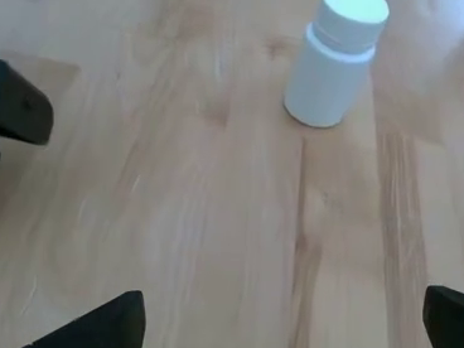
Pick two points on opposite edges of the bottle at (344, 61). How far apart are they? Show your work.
Actual size ~ 3.8 cm
Edges: (302, 47), (368, 70)
Apparent size = sqrt((368 - 302)**2 + (70 - 47)**2) = 70 px
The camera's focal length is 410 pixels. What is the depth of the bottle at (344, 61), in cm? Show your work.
Depth = focal length * actual size / apparent size = 410 * 3.8 / 70 = 22.3 cm
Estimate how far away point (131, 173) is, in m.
0.212
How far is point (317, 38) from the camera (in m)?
0.214
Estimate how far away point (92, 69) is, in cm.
24.6
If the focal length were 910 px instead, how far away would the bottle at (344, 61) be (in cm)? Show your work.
Depth = focal length * actual size / apparent size = 910 * 3.8 / 70 = 49.4 cm
